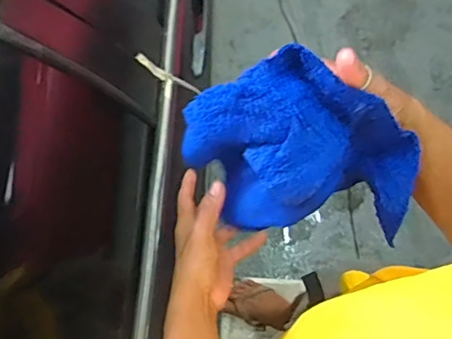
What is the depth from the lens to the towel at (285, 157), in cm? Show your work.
Edge pixels: (181, 145), (420, 145)
Physical size across the view ≈ 21.3 cm
Apparent size = 420 - 181 = 239 px
Focal length ≈ 520 px
Distance from the camera = focal length · physical size / apparent size = 520 · 21.3 / 239 = 46.3 cm
